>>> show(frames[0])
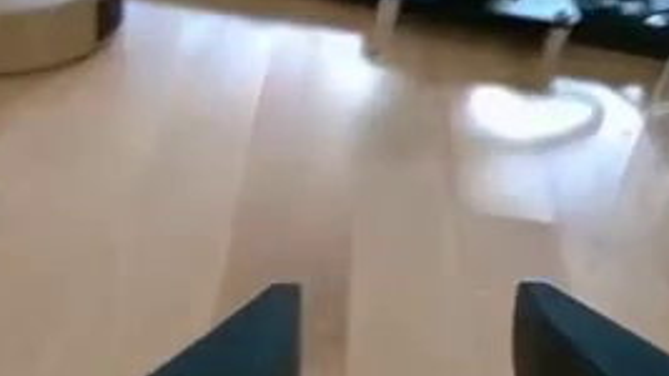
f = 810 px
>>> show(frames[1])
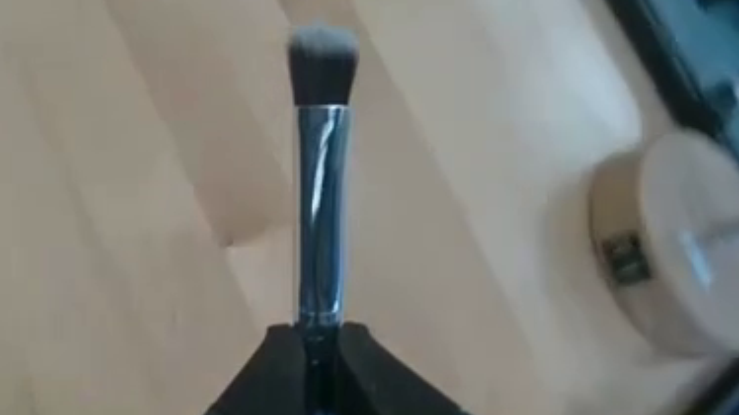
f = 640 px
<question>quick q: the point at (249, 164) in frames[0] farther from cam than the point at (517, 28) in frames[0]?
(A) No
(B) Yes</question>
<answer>A</answer>
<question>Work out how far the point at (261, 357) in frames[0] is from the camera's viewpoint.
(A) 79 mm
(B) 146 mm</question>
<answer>A</answer>
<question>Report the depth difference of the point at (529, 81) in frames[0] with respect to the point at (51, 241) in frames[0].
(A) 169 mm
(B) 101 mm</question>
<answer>A</answer>
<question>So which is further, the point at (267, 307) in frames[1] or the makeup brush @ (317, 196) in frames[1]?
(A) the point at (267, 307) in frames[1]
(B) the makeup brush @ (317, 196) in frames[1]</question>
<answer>A</answer>
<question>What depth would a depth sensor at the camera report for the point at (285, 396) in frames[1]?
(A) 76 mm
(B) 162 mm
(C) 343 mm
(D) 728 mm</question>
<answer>A</answer>
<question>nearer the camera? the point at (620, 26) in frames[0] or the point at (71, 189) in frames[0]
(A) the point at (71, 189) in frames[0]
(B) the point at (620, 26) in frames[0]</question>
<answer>A</answer>
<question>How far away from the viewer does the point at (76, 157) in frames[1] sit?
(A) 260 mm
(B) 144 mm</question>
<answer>A</answer>
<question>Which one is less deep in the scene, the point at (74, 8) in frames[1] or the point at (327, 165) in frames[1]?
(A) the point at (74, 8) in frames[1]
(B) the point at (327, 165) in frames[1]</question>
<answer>B</answer>
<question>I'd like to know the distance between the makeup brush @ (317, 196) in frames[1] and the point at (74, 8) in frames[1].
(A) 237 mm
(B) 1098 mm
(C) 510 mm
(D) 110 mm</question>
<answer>A</answer>
